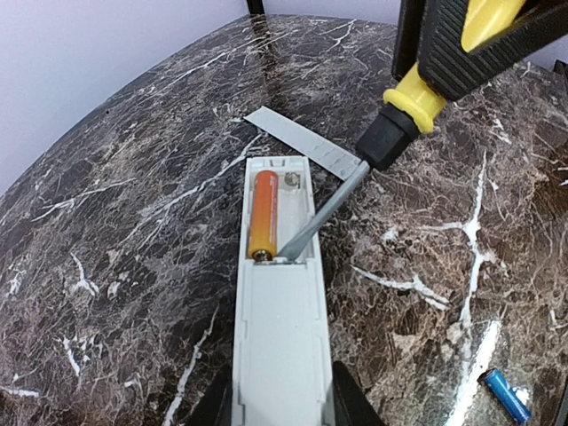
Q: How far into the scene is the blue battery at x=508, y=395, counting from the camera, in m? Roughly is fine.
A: 0.12m
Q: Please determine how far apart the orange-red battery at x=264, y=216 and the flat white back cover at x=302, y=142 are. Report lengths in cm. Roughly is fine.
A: 19cm
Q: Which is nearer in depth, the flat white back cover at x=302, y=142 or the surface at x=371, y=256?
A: the surface at x=371, y=256
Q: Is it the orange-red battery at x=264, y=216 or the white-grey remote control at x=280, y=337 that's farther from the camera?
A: the orange-red battery
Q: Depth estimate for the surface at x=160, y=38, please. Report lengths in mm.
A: 543mm
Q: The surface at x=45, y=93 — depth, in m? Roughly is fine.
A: 0.40m
